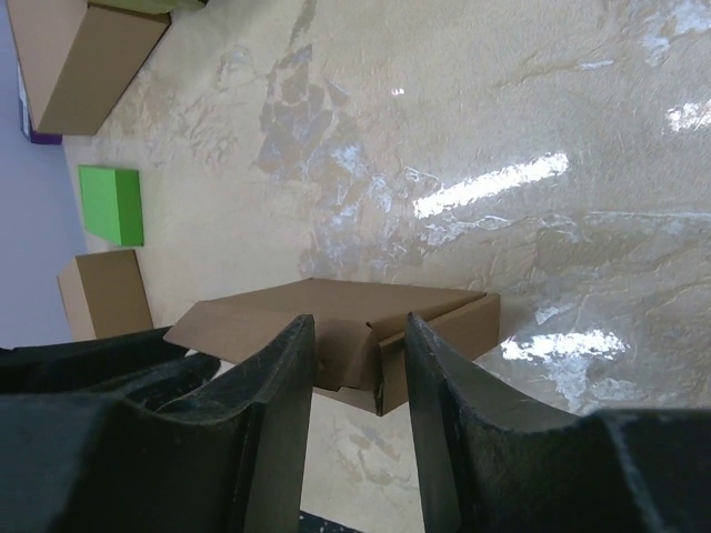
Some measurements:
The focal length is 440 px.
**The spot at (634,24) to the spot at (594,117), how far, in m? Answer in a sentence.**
They're about 0.031 metres apart.

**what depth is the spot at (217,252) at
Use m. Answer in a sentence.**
The spot at (217,252) sits about 0.374 metres away.

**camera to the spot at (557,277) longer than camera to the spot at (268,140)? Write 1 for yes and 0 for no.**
0

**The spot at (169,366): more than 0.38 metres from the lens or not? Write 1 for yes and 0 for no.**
0

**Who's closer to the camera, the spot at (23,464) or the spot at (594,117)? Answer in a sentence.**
The spot at (23,464) is nearer the lens.

